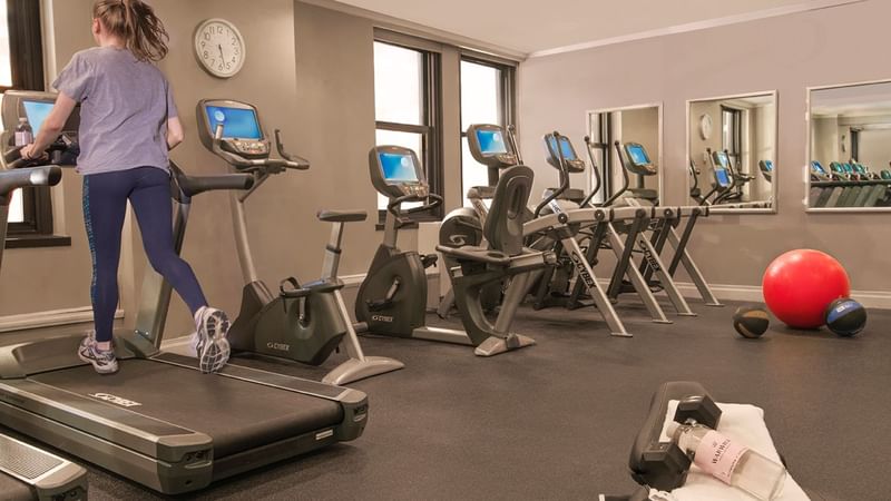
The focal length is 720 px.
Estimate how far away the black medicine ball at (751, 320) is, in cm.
487.1
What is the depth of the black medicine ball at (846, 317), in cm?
482.4
